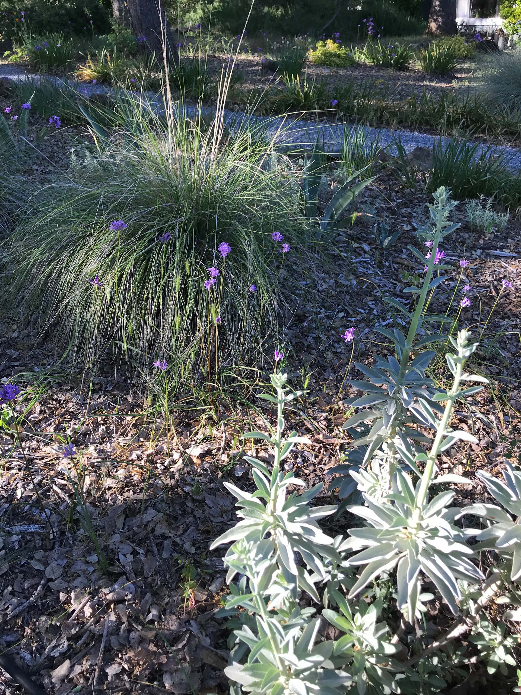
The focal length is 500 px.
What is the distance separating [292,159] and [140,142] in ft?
4.87

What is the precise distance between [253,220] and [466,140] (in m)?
2.43

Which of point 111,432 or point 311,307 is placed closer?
point 111,432

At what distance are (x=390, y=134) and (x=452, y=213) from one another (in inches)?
99.0

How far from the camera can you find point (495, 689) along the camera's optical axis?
4.58ft

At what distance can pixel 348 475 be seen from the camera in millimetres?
1714

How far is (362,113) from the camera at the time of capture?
618 centimetres

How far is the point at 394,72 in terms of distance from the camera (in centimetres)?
963

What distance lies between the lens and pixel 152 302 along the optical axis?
2480mm

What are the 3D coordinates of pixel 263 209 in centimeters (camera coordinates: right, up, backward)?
(2, 80, -291)

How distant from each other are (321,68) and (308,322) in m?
8.78

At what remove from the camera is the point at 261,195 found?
2893 millimetres

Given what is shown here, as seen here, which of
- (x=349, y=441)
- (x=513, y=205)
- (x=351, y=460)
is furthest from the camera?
(x=513, y=205)

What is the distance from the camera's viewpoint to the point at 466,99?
713cm

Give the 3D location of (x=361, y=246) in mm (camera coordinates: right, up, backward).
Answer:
(667, 669, -3348)

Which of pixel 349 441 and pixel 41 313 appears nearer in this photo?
pixel 349 441

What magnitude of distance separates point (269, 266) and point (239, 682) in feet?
6.84

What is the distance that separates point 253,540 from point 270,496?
0.11 metres

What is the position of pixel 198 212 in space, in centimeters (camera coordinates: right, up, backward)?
(-33, 71, -265)

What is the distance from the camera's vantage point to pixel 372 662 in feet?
3.92

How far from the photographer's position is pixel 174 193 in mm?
2697

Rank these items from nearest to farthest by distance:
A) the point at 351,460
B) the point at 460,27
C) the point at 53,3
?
the point at 351,460 → the point at 53,3 → the point at 460,27
